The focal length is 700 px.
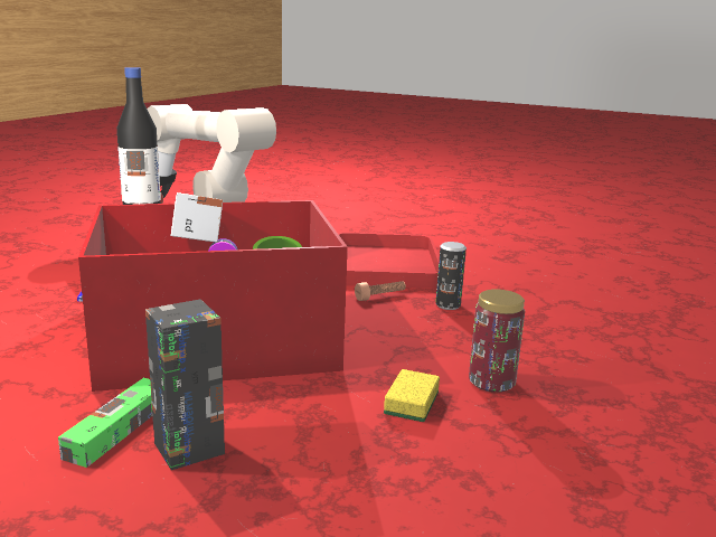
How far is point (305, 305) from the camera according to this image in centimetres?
111.9

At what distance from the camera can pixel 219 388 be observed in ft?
2.960

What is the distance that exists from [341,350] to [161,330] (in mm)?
392

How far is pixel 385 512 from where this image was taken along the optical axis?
0.840 metres

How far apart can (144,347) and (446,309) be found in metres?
0.632

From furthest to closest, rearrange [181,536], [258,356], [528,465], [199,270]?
[258,356], [199,270], [528,465], [181,536]

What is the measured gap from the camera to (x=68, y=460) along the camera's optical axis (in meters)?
0.907

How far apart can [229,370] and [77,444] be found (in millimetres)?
285

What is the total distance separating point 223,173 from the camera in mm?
1516

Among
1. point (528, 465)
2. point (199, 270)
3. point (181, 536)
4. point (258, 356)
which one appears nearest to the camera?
point (181, 536)

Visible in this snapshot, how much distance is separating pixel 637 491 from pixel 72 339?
953mm

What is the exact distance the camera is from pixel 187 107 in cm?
174.6

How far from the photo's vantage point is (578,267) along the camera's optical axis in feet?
5.680

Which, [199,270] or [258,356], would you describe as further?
[258,356]

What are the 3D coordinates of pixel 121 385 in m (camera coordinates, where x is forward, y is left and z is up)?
(1.088, 0.370, -0.183)

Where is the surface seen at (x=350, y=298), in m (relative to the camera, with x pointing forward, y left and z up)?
(1.485, 0.016, -0.063)

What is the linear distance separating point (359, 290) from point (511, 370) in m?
0.437

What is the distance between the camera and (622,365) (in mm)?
1236

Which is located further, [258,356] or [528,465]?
[258,356]

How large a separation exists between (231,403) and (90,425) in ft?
0.697

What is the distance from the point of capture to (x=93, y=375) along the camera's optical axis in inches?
42.18

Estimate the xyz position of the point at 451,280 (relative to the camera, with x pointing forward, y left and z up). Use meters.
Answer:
(1.418, -0.190, -0.024)
